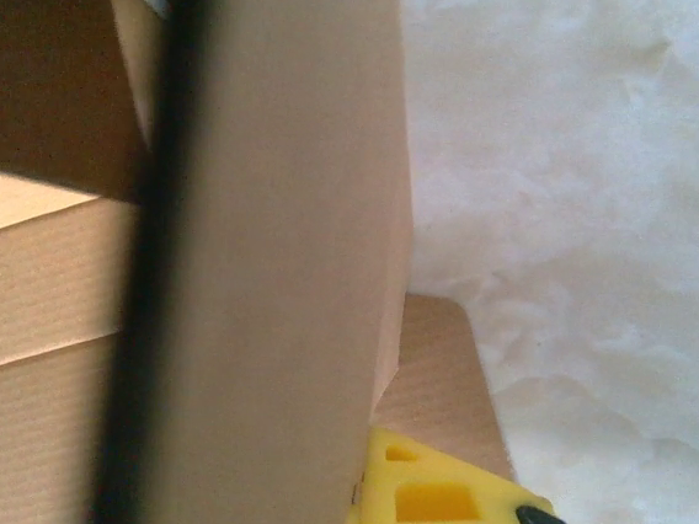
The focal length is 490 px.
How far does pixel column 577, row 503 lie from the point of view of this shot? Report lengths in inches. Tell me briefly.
Pixel column 577, row 503 has a depth from the camera of 5.3in.
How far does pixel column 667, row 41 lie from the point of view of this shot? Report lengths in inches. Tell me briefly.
Pixel column 667, row 41 has a depth from the camera of 5.8in.
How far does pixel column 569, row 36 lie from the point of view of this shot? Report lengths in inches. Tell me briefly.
Pixel column 569, row 36 has a depth from the camera of 6.1in.
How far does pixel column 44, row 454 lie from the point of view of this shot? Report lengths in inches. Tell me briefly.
Pixel column 44, row 454 has a depth from the camera of 6.3in.
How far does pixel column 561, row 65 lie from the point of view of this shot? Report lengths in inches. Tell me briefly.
Pixel column 561, row 65 has a depth from the camera of 6.0in.
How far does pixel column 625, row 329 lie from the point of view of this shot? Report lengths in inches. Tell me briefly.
Pixel column 625, row 329 has a depth from the camera of 5.4in.
